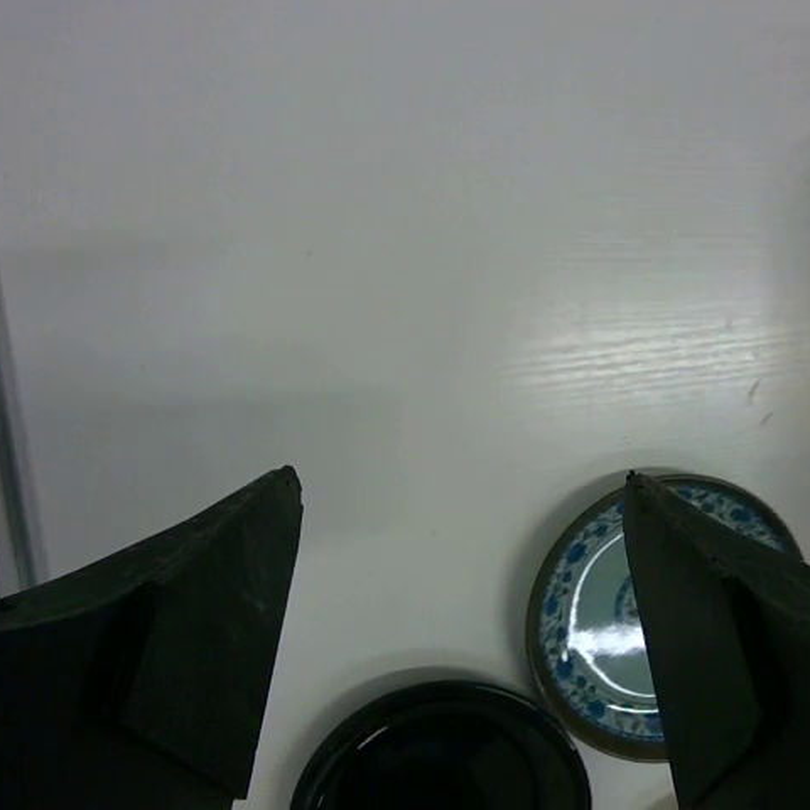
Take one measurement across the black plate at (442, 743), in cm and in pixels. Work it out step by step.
Actual size ~ 12.2 cm
Edge pixels: (323, 745), (572, 745)
Size in pixels = 572 - 323 = 249 px
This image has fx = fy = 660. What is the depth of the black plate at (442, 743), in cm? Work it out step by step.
Depth = focal length * actual size / size in pixels = 660 * 12.2 / 249 = 32.3 cm
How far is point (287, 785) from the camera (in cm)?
32.5
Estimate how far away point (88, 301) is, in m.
0.291
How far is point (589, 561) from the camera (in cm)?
33.2
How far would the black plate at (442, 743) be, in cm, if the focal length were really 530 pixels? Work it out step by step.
Depth = focal length * actual size / size in pixels = 530 * 12.2 / 249 = 26.0 cm
